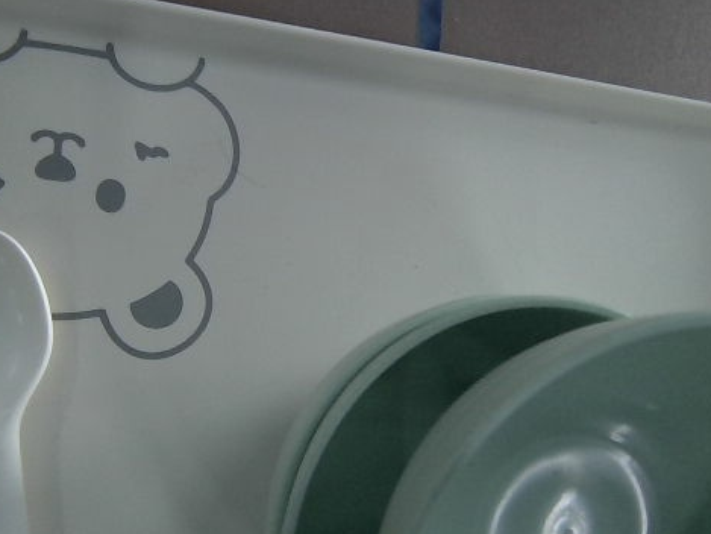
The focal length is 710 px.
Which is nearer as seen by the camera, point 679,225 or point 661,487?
point 661,487

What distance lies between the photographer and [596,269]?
0.284 meters

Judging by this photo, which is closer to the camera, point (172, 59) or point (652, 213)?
point (172, 59)

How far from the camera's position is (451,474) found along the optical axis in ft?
0.579

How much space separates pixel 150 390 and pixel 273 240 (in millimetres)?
63

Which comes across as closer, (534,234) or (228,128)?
(228,128)

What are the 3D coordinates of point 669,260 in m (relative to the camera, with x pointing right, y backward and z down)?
(0.129, -0.296, -0.003)

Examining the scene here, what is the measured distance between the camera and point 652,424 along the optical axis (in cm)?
20.1

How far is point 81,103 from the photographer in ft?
0.709

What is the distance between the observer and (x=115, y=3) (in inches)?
8.64

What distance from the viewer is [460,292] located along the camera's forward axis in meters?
0.263

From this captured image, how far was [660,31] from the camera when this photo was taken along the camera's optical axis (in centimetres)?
29.8

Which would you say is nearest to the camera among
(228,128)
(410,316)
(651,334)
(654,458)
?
(651,334)

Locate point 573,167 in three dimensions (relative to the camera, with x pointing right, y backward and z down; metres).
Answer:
(0.086, -0.281, -0.039)

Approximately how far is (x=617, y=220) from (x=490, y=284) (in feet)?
0.208

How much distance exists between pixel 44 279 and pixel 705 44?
281 millimetres

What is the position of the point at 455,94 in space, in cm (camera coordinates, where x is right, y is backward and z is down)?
(3.7, -26.3, -6.4)

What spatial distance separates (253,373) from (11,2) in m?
0.139

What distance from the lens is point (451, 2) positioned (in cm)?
26.4

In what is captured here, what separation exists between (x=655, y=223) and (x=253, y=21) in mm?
180

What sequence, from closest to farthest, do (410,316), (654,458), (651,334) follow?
(651,334), (654,458), (410,316)

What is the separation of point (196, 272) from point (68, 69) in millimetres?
75

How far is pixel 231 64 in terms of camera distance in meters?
0.233
